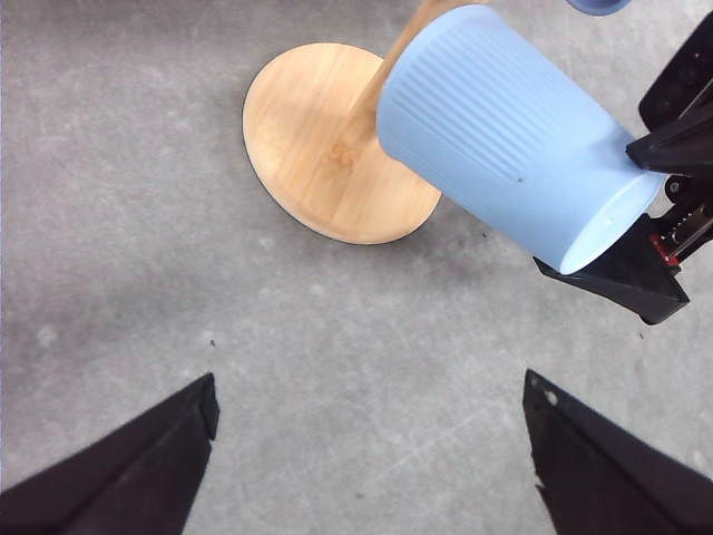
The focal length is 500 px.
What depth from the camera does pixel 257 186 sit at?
328 millimetres

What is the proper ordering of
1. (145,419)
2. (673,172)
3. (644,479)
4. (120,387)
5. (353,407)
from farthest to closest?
(353,407) > (120,387) > (673,172) > (145,419) > (644,479)

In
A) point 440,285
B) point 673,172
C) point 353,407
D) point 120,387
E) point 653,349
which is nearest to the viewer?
point 673,172

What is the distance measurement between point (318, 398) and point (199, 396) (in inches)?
7.81

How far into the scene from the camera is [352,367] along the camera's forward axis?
0.319 m

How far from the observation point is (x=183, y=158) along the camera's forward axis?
0.313m

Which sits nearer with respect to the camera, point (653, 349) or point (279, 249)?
point (279, 249)

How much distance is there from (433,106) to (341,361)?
171 mm

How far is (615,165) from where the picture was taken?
0.630ft

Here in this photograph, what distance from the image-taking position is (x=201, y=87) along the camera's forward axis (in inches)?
13.05

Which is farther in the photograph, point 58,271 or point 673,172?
point 58,271

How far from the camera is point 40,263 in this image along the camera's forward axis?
0.869 ft

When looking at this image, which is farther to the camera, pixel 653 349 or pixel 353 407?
pixel 653 349

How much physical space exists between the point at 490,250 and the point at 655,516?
326 millimetres

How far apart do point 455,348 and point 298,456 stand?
13.0 centimetres

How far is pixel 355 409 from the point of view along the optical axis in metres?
0.312

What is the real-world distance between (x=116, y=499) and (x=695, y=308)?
1.713 ft

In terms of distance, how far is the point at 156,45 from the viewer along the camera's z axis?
32.7cm

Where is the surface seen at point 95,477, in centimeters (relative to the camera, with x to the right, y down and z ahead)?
(-4.4, 3.4, 8.1)

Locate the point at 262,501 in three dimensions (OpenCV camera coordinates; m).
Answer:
(-0.059, 0.127, 0.276)

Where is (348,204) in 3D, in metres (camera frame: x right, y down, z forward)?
(-0.015, -0.041, 0.336)

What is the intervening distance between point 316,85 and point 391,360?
0.197m

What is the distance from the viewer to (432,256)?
14.55 inches
